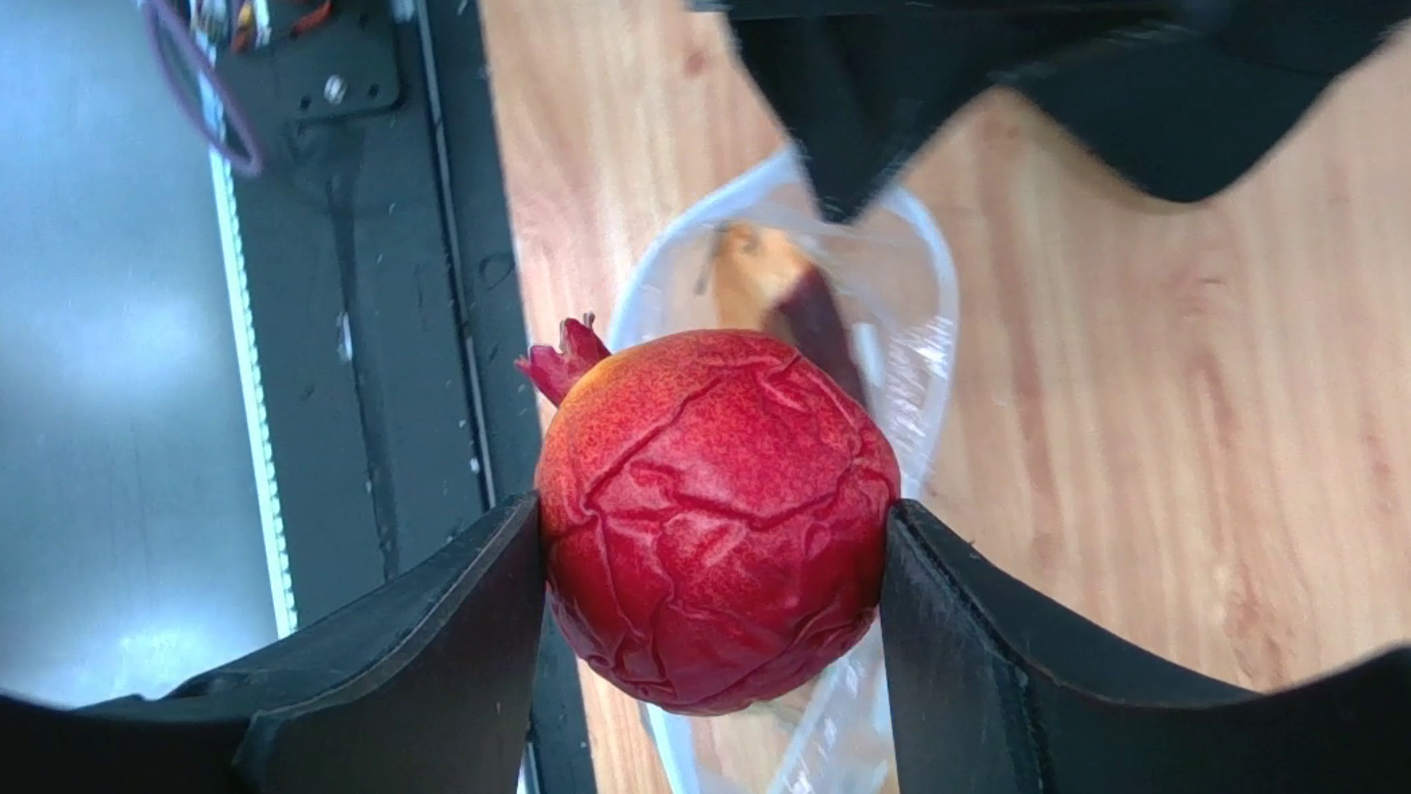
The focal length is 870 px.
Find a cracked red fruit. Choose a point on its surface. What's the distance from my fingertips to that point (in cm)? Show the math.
Where the fingertips would meet: pixel (702, 517), depth ≈ 14.9 cm
Cracked red fruit: pixel (720, 476), depth ≈ 12.6 cm
Ahead = object depth − fingertip depth = 12.6 − 14.9 = -2.3 cm
Right of the fingertips ≈ 0.3 cm
Down from the fingertips ≈ -0.9 cm
Straight-line distance = √(ahead² + right² + down²) = √((-2.3)² + 0.3² + (-0.9)²) = 2.5 cm
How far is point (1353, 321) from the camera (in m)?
0.457
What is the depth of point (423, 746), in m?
0.085
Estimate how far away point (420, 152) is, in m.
0.490
